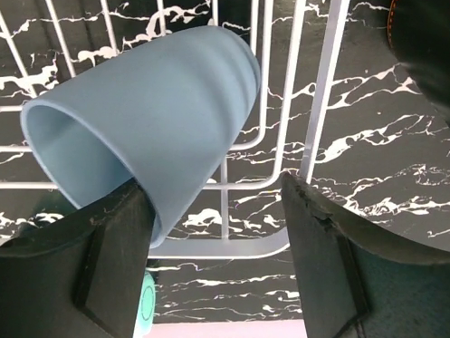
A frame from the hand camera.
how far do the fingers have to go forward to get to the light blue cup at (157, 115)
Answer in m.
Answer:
0.009 m
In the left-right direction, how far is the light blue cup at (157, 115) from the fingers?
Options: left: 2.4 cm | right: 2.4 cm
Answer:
left: 2.4 cm
